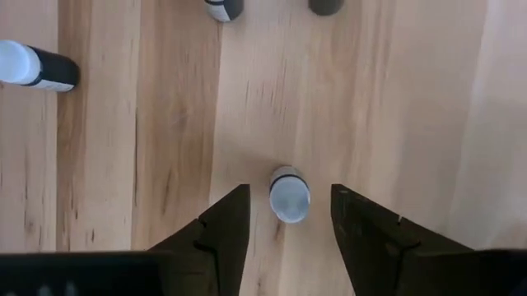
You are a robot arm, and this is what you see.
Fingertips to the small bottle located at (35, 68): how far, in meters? 0.126
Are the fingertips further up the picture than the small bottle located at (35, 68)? no
